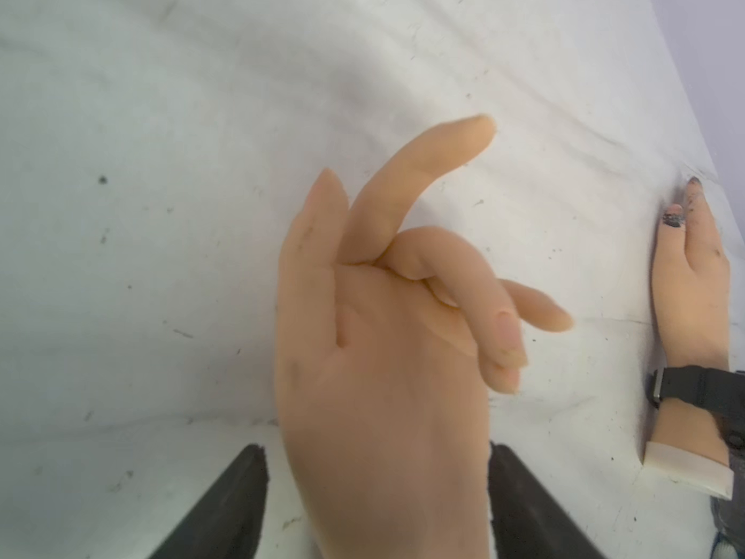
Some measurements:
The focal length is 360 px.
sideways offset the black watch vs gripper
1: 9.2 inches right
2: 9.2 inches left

1

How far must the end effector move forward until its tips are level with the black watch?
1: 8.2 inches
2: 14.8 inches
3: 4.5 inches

3

